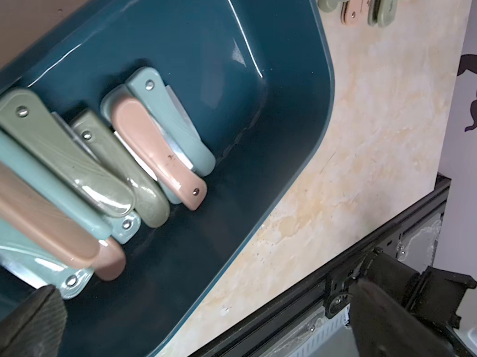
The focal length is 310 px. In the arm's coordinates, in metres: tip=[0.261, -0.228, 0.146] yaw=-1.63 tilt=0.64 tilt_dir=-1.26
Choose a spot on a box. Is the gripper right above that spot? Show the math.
Box: at (191, 59)
Spot straight below the gripper: (98, 188)
Error right in the picture ≈ 0.078 m
Error up in the picture ≈ 0.067 m
Picture right, in the arm's axes = (cos(yaw), sin(yaw)) = (cos(-1.63), sin(-1.63)) = (-0.059, -0.998)
Picture up, in the arm's axes = (-sin(yaw), cos(yaw)) = (0.998, -0.059)
Move = error right · picture right + error up · picture up = 0.078 · (-0.059, -0.998) + 0.067 · (0.998, -0.059) = (0.062, -0.082) m
Goal = tip + move = (0.261, -0.228) + (0.062, -0.082) = (0.323, -0.310) m
Distance to move = √(0.062² + (-0.082)²) = 0.103 m
Lined up (within 0.02 m)? 0.103 ≥ 0.02, so no
